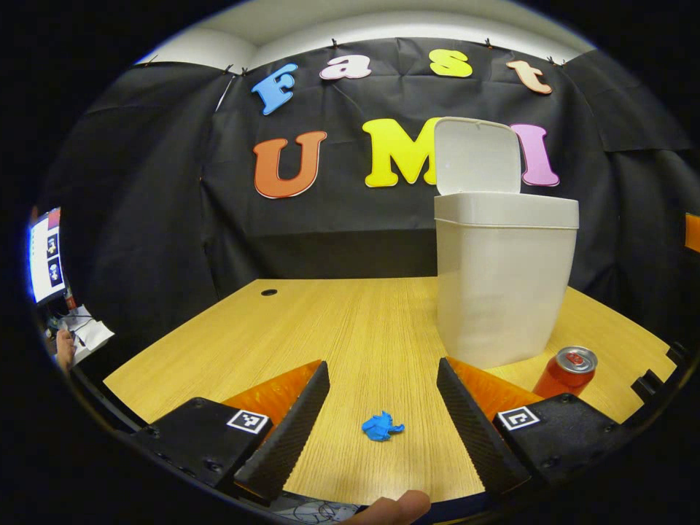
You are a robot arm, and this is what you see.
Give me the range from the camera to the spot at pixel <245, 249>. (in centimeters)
From the viewpoint of this photo, the spot at pixel <245, 249> is 82.1 cm away.
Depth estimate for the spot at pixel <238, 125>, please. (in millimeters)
The distance between the lens and the spot at pixel <238, 125> is 729 mm.
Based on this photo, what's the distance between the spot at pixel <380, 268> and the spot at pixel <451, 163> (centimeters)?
The direct distance between the spot at pixel <380, 268> and the spot at pixel <451, 163> works out to 45.0 cm.
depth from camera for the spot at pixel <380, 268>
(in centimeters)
From the lens, the spot at pixel <380, 268> is about 73.3 cm away.
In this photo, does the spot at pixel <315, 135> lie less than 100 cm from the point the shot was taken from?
Yes
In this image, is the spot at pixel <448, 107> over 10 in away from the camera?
Yes
